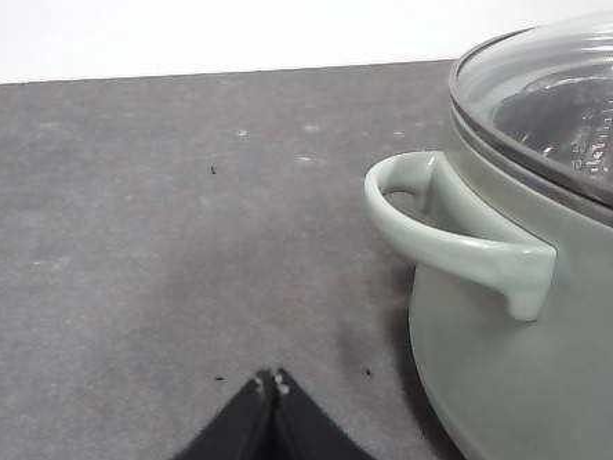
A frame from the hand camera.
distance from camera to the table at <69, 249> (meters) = 0.412
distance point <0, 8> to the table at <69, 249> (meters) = 0.425
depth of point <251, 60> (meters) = 0.765
